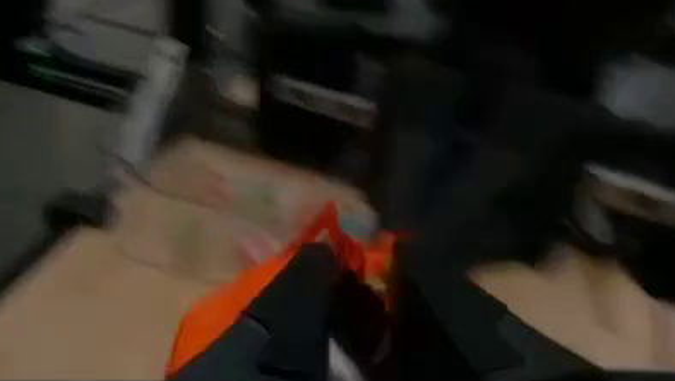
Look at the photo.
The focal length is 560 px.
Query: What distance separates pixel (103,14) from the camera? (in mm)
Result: Approx. 3111 mm
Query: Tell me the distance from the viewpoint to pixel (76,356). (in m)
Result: Approx. 0.367 m
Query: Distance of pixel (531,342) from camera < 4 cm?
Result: No
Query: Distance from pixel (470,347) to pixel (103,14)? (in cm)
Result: Approx. 350.1 cm
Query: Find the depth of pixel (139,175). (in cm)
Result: Approx. 53.8 cm
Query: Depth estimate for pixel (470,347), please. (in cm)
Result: Approx. 6.8 cm
